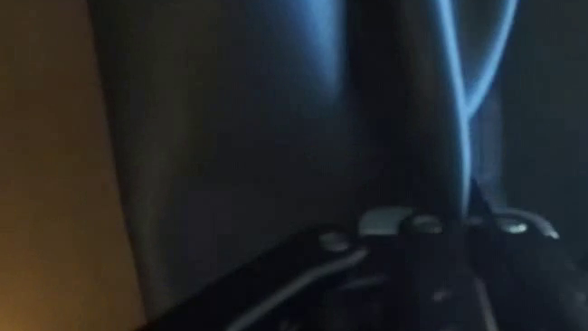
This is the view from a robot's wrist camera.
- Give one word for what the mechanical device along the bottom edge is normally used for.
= Gripping
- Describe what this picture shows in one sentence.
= A dim view of dark, curtain-like folds with bluish light showing along their edges, beside an orange-brown surface on the left.
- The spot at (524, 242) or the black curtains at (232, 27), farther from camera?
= black curtains at (232, 27)
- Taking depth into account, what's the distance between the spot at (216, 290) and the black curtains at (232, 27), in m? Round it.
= 0.07
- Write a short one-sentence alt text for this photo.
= Blue light glows through dark hanging folds in a dim room.
